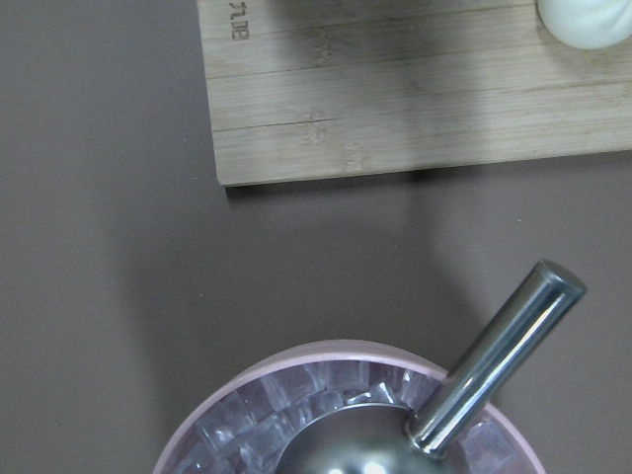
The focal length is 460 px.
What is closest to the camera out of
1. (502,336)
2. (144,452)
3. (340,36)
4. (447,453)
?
(502,336)

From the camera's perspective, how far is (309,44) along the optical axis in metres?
0.267

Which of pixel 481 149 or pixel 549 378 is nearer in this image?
pixel 481 149

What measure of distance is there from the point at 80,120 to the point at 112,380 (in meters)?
0.177

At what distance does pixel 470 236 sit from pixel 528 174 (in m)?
0.052

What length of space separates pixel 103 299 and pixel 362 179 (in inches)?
7.59

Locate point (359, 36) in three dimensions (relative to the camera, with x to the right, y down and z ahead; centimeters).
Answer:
(2.5, -11.6, 26.5)

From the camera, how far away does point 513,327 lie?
0.171 metres

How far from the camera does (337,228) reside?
0.966ft

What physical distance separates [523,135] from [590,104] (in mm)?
41

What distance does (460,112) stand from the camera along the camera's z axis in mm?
267

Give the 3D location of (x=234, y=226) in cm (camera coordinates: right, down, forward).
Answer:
(-5.4, -0.6, 29.9)

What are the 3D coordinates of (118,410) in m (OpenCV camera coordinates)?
(-0.138, 0.122, 0.318)

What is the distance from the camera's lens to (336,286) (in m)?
0.299

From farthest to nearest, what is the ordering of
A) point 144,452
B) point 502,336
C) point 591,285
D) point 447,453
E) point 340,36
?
point 144,452, point 591,285, point 340,36, point 447,453, point 502,336

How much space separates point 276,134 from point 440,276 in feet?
0.451

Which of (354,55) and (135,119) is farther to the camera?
(135,119)

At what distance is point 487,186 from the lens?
0.936 ft

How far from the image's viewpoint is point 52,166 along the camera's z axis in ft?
0.993

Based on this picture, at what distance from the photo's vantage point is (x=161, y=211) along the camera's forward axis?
0.988 ft

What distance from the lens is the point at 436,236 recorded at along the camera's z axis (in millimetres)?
291

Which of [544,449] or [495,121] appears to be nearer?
[495,121]

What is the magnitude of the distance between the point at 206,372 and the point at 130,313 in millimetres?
65
